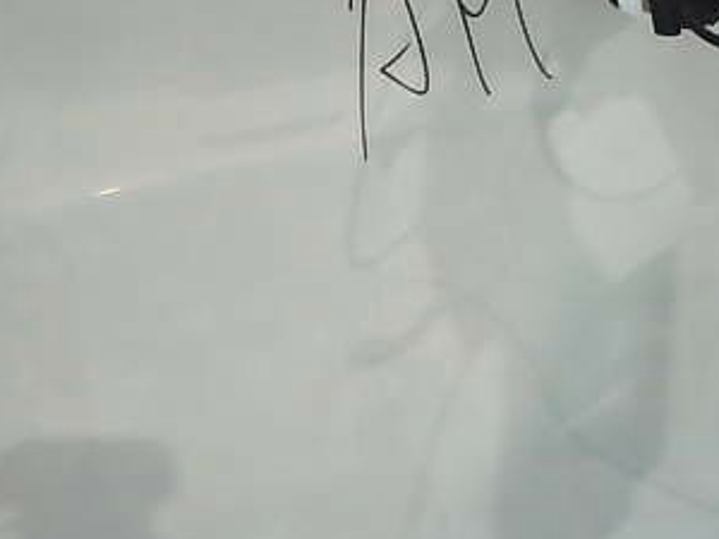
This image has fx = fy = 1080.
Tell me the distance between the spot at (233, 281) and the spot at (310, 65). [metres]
Roughly 0.121 m in a straight line.
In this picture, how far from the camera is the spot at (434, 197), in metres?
Somewhere near 0.579 m.
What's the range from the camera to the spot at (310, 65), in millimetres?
Close to 515 mm.
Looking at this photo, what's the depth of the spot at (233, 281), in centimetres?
About 56.1 cm from the camera.
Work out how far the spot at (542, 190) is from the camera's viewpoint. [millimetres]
The spot at (542, 190) sits about 602 mm away.
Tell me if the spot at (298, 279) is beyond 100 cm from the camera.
nope
